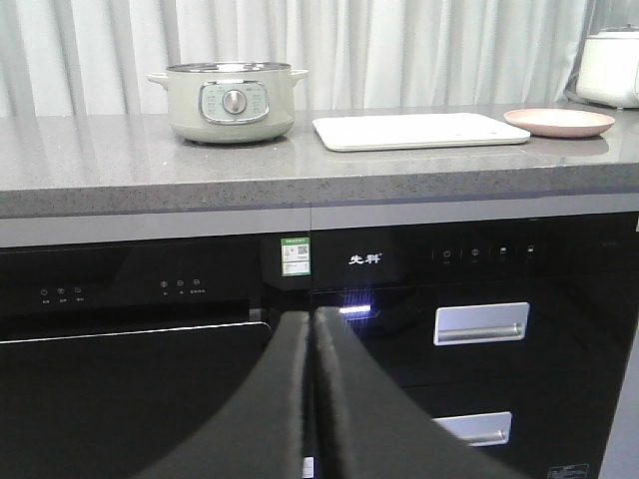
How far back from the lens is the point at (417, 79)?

133.2 cm

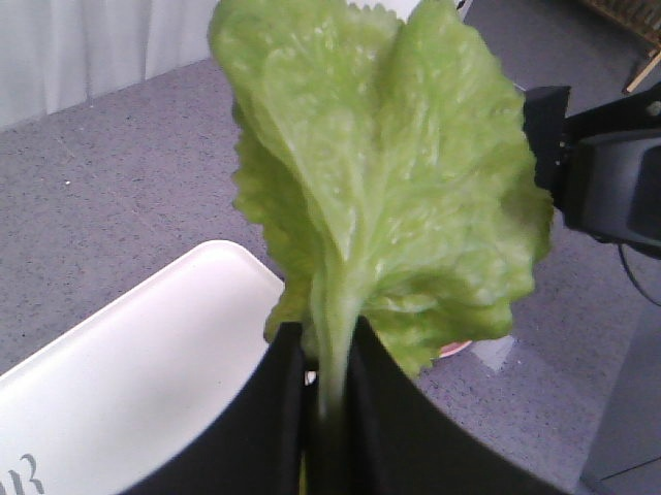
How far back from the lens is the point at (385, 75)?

12.2 cm

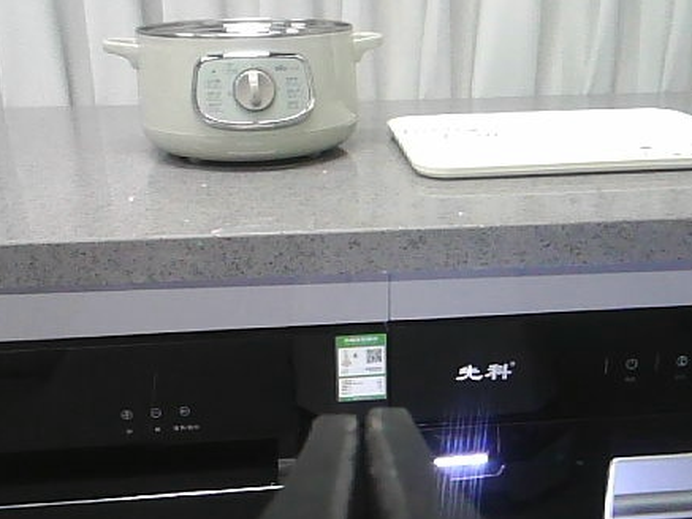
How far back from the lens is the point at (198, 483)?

69.5 cm

